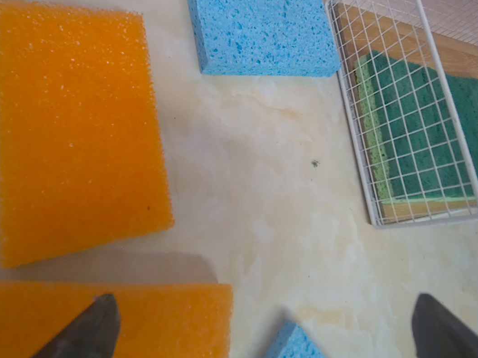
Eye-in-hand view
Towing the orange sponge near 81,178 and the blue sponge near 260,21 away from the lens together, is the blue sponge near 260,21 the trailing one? No.
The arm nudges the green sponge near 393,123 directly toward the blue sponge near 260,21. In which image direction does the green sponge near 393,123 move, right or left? Left.
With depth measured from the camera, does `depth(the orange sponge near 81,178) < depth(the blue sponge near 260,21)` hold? Yes.
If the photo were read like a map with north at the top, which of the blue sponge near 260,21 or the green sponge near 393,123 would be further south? The green sponge.
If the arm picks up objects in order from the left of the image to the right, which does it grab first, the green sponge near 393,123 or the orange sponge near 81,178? The orange sponge.
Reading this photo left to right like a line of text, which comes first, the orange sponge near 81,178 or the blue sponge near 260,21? The orange sponge.
